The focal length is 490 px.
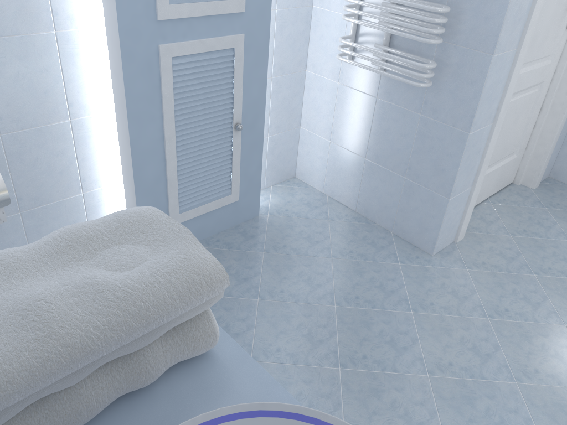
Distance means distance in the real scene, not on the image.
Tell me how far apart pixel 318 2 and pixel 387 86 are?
0.58 meters

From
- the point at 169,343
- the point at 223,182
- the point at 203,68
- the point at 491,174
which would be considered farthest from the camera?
the point at 491,174

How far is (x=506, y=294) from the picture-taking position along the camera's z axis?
2.27 meters

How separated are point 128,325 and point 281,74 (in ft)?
7.27

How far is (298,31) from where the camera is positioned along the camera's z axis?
2.53 metres

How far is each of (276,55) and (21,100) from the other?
123cm

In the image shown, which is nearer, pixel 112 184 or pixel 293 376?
pixel 293 376

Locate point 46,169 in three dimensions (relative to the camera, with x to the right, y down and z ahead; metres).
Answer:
(-0.93, -0.17, 1.94)

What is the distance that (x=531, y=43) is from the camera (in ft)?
7.93

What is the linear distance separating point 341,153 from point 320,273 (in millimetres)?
754

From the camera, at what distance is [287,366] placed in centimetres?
182

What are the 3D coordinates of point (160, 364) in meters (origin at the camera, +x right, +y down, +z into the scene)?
(-0.15, 0.19, 0.61)

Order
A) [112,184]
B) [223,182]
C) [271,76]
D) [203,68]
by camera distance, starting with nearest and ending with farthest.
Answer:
[203,68], [112,184], [223,182], [271,76]

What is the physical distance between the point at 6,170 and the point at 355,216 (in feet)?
5.57

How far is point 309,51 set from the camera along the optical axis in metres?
2.64

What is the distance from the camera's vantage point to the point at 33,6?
165 cm

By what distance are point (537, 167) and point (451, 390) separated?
1.89 m

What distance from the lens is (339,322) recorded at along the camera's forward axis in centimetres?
203

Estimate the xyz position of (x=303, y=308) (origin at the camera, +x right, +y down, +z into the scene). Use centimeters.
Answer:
(8, 41, 209)

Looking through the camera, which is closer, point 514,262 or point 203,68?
point 203,68

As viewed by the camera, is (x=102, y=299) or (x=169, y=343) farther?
(x=169, y=343)

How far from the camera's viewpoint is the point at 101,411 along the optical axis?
60 centimetres

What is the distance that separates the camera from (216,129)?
2.18m
